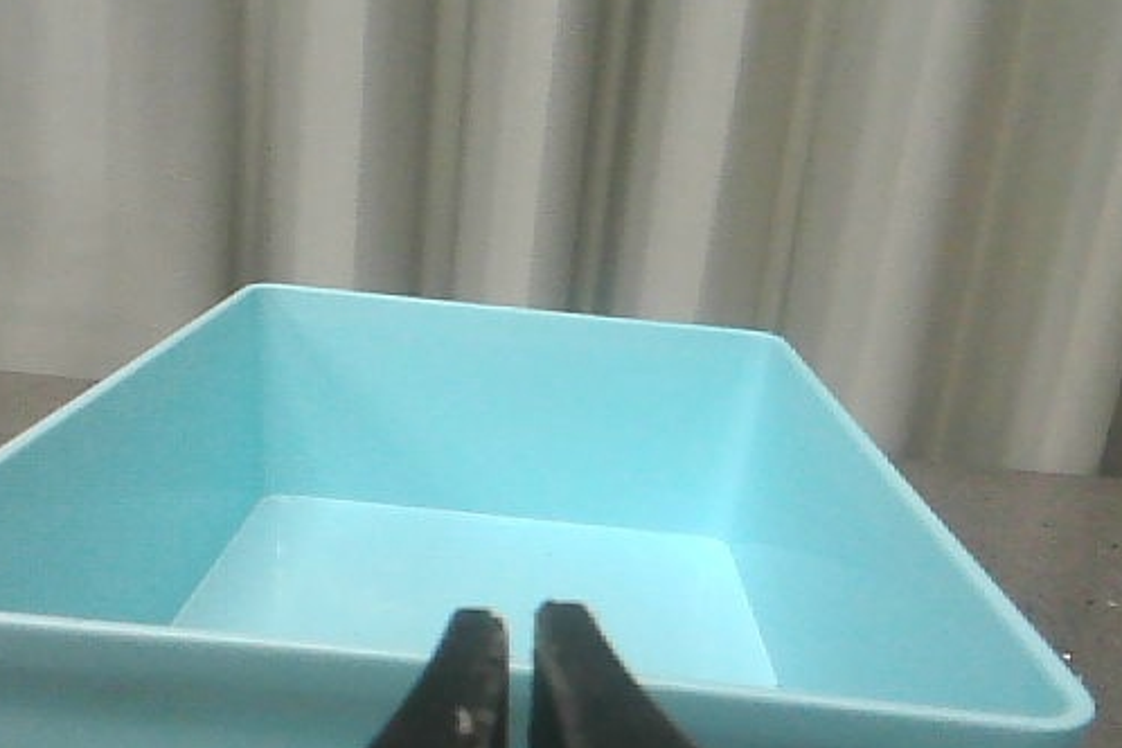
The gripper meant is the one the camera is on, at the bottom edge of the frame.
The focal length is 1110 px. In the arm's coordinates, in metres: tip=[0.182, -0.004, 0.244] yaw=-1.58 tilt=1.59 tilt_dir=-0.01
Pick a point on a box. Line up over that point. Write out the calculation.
Box: at (336, 722)
Going straight down, the gripper lands: below the picture
Gap right in the picture ≈ -0.024 m
Gap up in the picture ≈ 0.077 m
Picture right, in the arm's axes = (cos(yaw), sin(yaw)) = (cos(-1.58), sin(-1.58)) = (-0.009, -1.000)
Picture up, in the arm's axes = (-sin(yaw), cos(yaw)) = (1.000, -0.009)
Move = gap right × picture right + gap up × picture up = -0.024 × (-0.009, -1.000) + 0.077 × (1.000, -0.009) = (0.077, 0.023) m
Target = tip + move = (0.182, -0.004) + (0.077, 0.023) = (0.259, 0.019) m
Length of the move = √(0.077² + 0.023²) = 0.080 m
Lined up before the move (within 0.02 m)? 0.080 ≥ 0.02, so no
